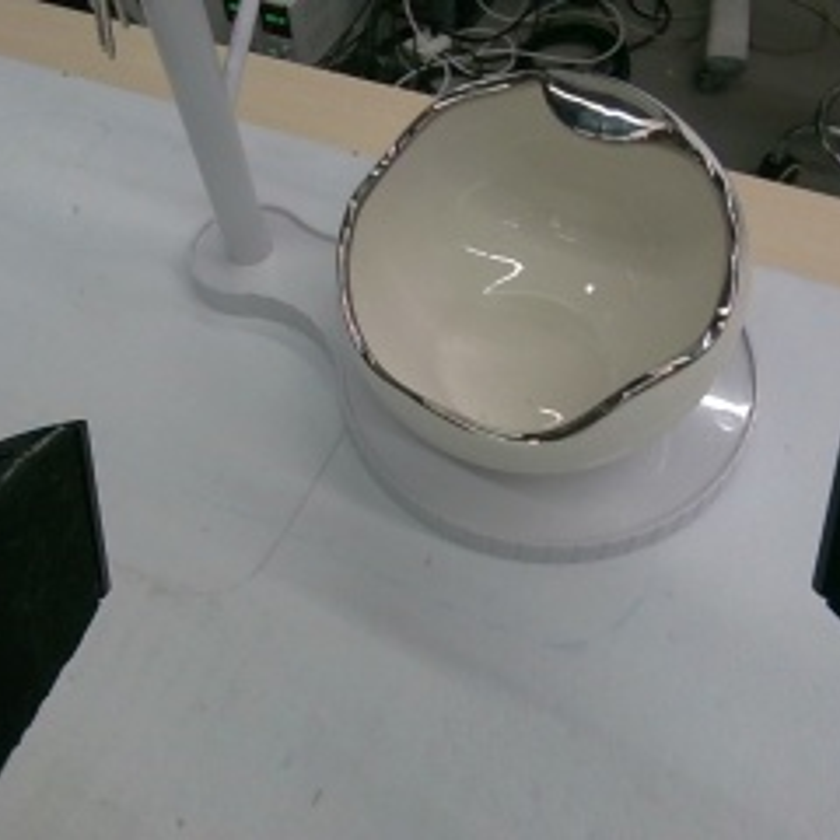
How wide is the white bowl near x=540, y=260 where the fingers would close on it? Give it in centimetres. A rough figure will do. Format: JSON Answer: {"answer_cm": 12}
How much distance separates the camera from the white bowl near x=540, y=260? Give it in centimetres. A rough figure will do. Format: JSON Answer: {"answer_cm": 30}
